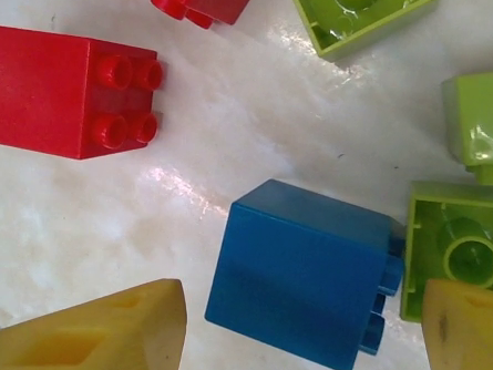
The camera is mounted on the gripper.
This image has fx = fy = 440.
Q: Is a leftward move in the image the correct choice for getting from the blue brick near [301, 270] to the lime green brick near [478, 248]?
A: no
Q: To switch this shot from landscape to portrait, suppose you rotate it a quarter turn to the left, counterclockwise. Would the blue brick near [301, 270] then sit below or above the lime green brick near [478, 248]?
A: below
